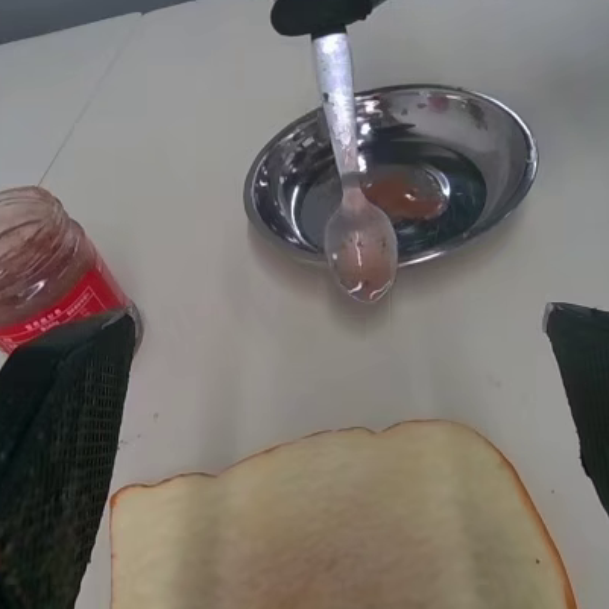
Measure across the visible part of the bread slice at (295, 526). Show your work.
Physical size: about 14.0 cm
Opposite edges: (111, 526), (544, 526)
Size in pixels = 544 - 111 = 433 px
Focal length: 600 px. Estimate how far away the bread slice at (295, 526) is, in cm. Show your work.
Depth = focal length * physical size / size in pixels = 600 * 14.0 / 433 = 19.4 cm
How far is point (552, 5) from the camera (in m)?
0.41
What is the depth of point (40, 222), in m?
0.23
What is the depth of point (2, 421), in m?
0.06
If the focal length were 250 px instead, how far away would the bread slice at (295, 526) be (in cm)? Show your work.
Depth = focal length * physical size / size in pixels = 250 * 14.0 / 433 = 8.1 cm
